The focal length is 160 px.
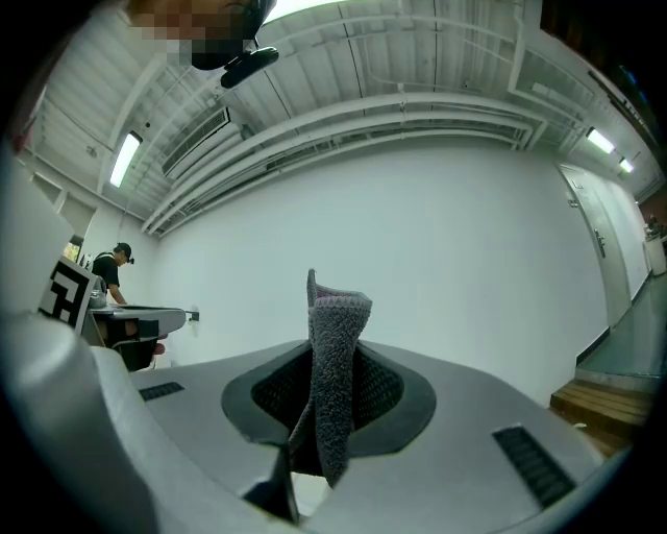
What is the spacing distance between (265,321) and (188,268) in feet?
5.06

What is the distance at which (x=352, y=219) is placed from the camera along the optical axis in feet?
3.87

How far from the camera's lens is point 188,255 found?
173.3 centimetres

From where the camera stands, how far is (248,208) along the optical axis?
1586mm

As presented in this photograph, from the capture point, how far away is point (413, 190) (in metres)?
1.11

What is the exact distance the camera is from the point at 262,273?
126.8 centimetres

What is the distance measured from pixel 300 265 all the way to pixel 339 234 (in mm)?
379

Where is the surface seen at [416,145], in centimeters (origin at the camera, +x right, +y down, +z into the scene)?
(84.1, -120.2, 123.8)

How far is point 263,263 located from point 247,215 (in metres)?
0.67

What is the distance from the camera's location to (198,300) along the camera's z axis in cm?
142.4

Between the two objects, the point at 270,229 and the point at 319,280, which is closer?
the point at 319,280

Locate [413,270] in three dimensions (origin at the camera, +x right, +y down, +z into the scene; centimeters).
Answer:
(51.8, 3.5, 94.3)

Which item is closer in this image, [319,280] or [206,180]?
[319,280]

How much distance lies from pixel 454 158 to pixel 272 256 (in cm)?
193.3

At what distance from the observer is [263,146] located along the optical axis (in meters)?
1.27

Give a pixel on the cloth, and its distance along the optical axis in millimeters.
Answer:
[334, 365], 79 millimeters

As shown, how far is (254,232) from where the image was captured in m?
1.44
